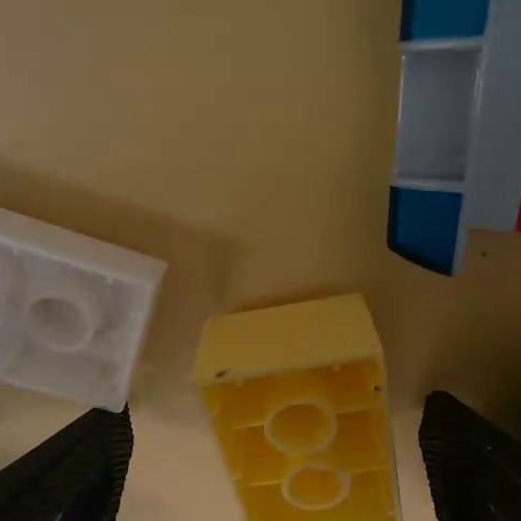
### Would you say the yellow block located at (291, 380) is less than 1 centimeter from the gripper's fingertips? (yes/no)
no

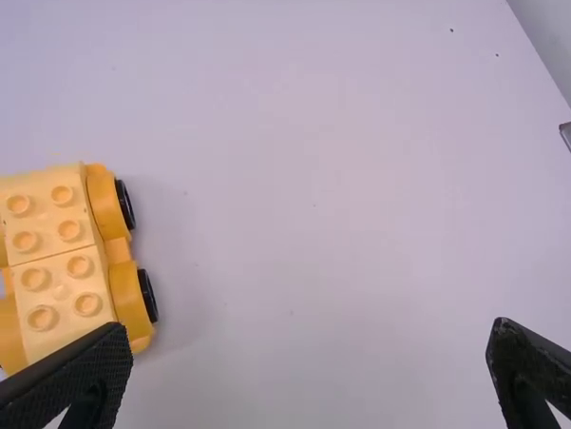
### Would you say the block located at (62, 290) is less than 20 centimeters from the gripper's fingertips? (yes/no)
yes

